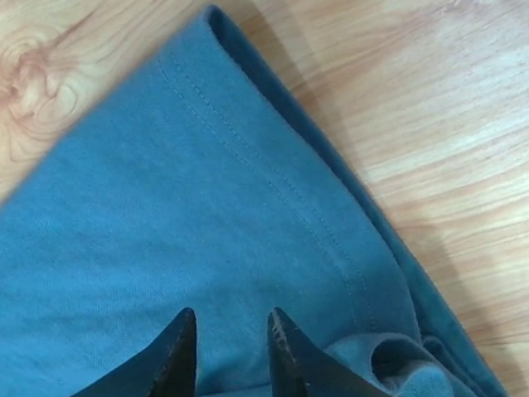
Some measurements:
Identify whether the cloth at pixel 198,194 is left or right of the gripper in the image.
For the cloth at pixel 198,194, it's left.
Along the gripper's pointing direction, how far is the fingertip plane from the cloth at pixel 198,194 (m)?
About 0.051 meters along the axis.
